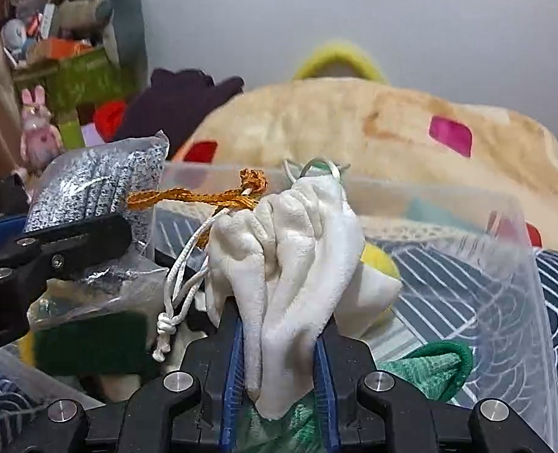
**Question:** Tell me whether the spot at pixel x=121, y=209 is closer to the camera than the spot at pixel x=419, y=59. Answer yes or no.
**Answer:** Yes.

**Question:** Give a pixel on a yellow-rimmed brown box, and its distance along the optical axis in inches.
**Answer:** Can't see any yellow-rimmed brown box.

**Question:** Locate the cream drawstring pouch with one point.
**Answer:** x=296, y=265

